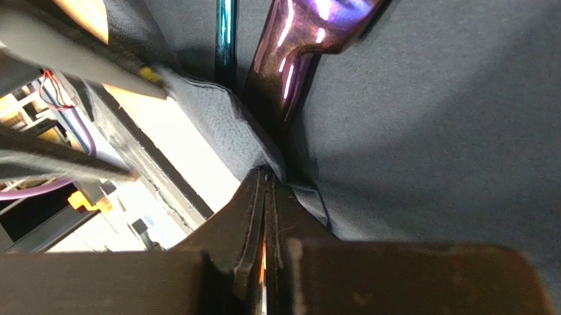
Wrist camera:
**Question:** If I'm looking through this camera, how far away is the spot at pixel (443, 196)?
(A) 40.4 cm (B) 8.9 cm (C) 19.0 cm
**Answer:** (B)

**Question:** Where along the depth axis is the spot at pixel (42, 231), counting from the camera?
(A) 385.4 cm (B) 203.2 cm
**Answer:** (A)

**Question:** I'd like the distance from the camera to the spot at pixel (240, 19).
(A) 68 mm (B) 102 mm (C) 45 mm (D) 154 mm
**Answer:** (B)

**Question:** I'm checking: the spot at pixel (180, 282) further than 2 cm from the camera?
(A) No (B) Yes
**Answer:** (B)

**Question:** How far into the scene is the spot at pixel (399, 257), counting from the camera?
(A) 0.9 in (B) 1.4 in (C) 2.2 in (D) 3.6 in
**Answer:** (B)

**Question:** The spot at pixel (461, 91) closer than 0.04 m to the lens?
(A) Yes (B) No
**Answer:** (B)

